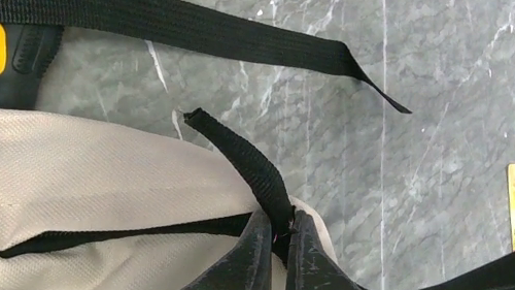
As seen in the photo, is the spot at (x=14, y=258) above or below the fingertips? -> below
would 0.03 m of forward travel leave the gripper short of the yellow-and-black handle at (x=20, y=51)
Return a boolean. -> true
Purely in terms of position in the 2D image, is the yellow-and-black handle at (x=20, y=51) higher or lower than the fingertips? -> higher
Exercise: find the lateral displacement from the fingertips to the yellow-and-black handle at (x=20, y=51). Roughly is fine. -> 0.12 m to the left
